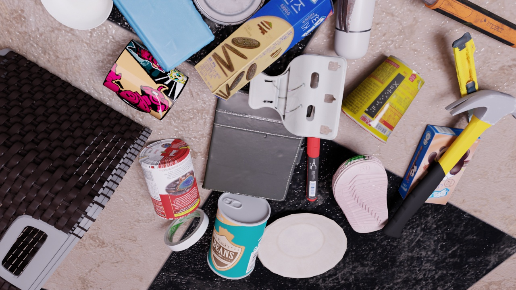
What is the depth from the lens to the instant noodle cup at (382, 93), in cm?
58.5
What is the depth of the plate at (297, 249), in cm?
78.5
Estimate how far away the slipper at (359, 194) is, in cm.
69.5
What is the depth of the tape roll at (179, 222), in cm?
71.6
